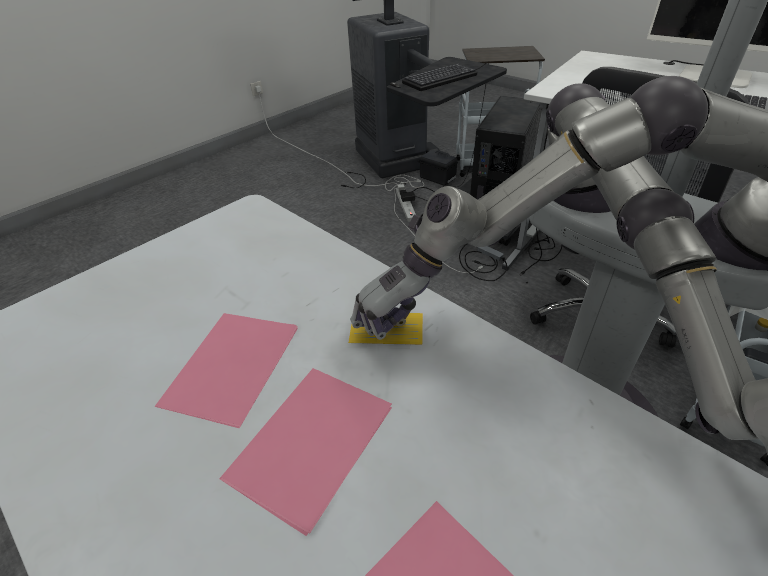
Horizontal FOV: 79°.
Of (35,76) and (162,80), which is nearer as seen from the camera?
(35,76)

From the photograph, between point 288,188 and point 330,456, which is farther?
point 288,188

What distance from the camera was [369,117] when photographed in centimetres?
269.2

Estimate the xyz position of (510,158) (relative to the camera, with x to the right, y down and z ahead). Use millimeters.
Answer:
(546, -558, 1993)

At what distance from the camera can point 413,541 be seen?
552mm

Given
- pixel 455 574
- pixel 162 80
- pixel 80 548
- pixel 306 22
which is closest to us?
pixel 455 574

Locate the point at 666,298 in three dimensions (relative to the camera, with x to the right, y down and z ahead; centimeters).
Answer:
(38.2, 1.4, 62.5)

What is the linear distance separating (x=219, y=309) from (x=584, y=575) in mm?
702

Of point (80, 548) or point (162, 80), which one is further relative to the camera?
point (162, 80)

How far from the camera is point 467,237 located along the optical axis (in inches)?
27.29

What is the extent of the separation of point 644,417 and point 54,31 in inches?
117.13

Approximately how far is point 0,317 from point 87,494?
48.4 centimetres

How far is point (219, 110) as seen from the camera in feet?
10.147

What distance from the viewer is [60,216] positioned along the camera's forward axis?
8.654ft

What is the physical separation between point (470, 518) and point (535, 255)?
1789mm

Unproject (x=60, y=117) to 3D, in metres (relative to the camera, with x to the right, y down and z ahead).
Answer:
(-1.728, -0.911, 2.468)

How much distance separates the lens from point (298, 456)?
64.0 centimetres

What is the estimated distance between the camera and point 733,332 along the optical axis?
1.957ft

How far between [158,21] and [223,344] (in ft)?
8.559

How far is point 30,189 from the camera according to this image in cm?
251.0

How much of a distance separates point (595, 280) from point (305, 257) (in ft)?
2.205

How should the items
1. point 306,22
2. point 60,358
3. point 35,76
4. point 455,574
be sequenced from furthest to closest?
point 306,22 → point 35,76 → point 60,358 → point 455,574

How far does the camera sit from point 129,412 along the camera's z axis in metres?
0.707
